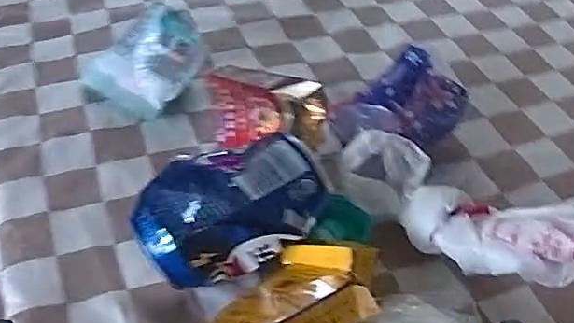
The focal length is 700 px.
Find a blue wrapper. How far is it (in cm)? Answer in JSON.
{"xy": [218, 215], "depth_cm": 36.2}
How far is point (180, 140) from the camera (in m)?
0.503
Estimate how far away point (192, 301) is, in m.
0.388
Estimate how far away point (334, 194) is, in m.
0.415
